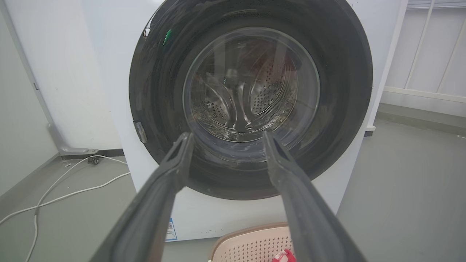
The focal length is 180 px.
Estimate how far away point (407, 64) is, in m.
1.337
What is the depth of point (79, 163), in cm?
103.2
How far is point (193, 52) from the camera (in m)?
0.344
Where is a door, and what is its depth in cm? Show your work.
Position in the image: (338, 91)
Endpoints: (129, 100), (369, 100)
Size in the image = 369 - 129 = 240 px
True size ≈ 48.8 cm
Distance = focal length · true size / size in the image = 180 · 48.8 / 240 = 36.6 cm
